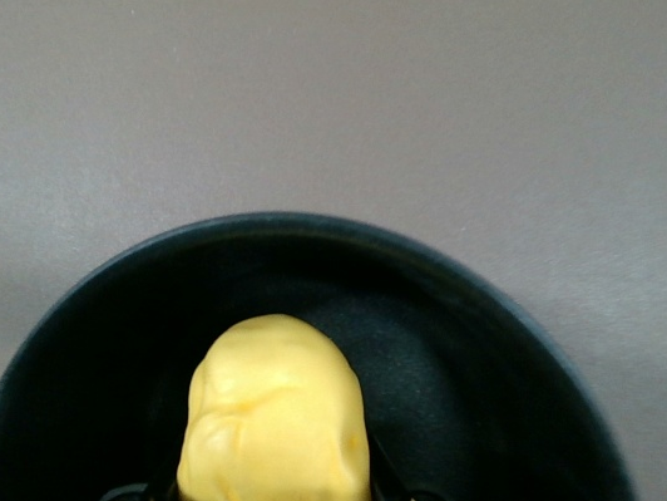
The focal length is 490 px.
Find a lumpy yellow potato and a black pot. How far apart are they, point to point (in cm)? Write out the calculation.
Lumpy yellow potato: pixel (273, 470), depth ≈ 12.0 cm
Black pot: pixel (482, 420), depth ≈ 17.6 cm
Offset across the image ≈ 7.2 cm
Depth offset = 17.6 - 12.0 = 5.6 cm
Distance = sqrt(offset across the image^2 + depth offset^2) = sqrt(7.2^2 + 5.6^2) = 9.1 cm
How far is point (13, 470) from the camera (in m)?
0.135
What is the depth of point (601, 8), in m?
0.191
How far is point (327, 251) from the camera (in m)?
0.143
